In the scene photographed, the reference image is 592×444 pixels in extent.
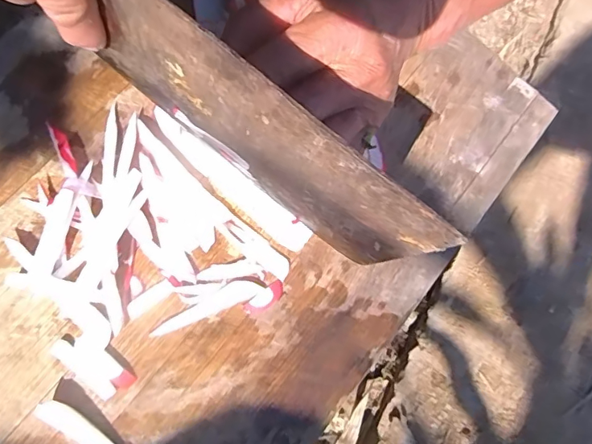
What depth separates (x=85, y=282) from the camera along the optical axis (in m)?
0.249

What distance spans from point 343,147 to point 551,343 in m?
0.421

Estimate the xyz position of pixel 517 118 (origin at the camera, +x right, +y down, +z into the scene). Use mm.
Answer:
(146, -70, 331)

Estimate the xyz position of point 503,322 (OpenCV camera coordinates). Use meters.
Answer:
(0.193, 0.093, 0.485)

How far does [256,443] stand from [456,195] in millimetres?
191

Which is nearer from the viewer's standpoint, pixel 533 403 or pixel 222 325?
pixel 222 325

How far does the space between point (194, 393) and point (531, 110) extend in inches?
11.14

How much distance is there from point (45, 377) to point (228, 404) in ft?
0.328

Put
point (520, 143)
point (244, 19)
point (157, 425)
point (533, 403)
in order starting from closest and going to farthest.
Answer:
point (244, 19)
point (157, 425)
point (520, 143)
point (533, 403)

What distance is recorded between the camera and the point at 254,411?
10.71 inches

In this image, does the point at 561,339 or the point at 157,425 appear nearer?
the point at 157,425

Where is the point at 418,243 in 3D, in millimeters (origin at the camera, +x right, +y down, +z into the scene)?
(43, 7, 178)

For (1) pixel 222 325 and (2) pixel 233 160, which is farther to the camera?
(1) pixel 222 325

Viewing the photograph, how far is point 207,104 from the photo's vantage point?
19.6 centimetres

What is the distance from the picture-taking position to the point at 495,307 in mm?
487

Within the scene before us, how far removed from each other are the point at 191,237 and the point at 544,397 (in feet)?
1.255

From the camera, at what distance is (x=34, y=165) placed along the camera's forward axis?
0.256 meters

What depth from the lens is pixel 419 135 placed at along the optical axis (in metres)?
0.313

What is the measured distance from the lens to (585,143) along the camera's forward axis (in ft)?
1.712

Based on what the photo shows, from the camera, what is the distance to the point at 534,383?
477 millimetres

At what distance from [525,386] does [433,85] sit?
0.308 m

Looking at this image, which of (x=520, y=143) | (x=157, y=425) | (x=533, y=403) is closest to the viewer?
(x=157, y=425)

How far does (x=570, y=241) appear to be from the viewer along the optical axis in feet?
1.648
